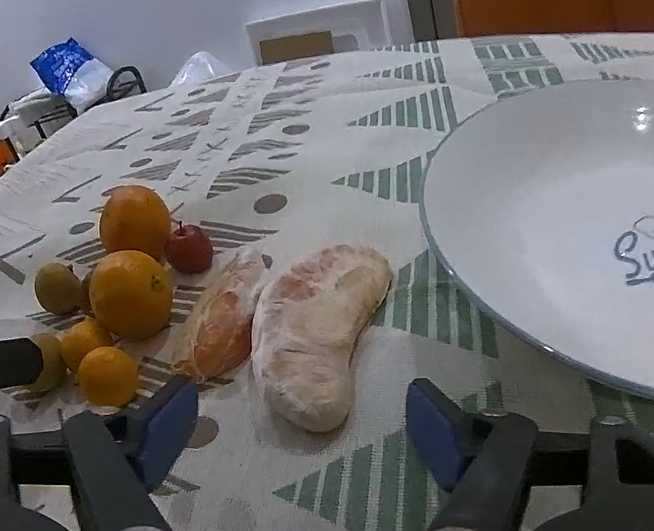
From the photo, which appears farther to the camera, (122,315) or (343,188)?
(343,188)

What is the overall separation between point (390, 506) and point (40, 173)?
44.6cm

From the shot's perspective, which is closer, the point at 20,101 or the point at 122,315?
the point at 122,315

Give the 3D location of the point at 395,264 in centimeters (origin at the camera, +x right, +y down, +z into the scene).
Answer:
(3.0, -0.1, 23.3)

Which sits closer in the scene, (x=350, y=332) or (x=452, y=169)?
(x=350, y=332)

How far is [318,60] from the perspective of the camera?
0.495m

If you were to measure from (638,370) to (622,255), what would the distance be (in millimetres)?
62

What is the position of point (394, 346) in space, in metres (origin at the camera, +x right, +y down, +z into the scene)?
(0.025, 0.030, 0.198)

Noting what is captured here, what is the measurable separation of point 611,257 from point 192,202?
0.227 metres

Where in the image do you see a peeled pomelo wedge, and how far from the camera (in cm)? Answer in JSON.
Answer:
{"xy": [321, 315], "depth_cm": 20.2}

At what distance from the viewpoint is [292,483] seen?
163mm

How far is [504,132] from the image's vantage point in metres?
0.246

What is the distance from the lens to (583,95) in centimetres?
25.0

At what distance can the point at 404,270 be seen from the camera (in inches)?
8.98

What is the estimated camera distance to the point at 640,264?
19.3 cm

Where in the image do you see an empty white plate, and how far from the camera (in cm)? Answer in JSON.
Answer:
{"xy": [535, 185], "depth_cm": 24.0}

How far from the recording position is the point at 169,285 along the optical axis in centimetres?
23.4

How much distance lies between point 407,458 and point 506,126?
16.8 cm

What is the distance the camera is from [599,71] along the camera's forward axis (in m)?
0.341
